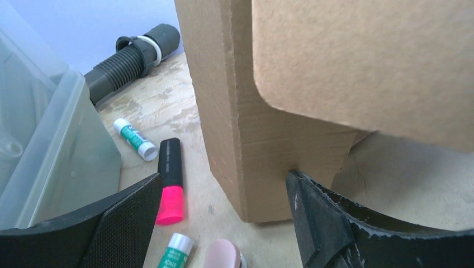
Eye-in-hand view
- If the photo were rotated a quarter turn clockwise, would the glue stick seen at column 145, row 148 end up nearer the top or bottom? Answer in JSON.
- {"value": "top"}
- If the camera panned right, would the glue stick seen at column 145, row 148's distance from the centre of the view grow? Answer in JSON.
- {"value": "yes"}
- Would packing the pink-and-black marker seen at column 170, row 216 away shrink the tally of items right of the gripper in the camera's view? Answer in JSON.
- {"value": "no"}
